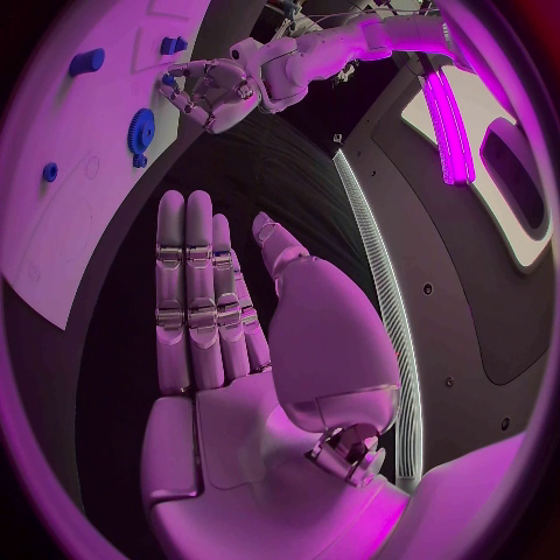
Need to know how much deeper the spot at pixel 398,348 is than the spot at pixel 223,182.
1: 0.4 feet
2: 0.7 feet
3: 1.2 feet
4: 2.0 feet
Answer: 3: 1.2 feet
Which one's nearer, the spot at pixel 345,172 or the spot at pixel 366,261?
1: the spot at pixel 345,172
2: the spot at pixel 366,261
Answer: 2: the spot at pixel 366,261
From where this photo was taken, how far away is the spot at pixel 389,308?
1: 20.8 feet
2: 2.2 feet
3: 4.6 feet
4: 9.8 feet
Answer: 3: 4.6 feet
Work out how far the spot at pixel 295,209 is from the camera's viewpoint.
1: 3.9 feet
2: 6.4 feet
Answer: 1: 3.9 feet
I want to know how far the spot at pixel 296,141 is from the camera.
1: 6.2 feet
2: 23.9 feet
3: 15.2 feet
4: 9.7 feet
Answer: 1: 6.2 feet
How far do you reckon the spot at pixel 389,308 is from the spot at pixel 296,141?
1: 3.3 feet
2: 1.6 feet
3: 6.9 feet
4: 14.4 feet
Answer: 3: 6.9 feet
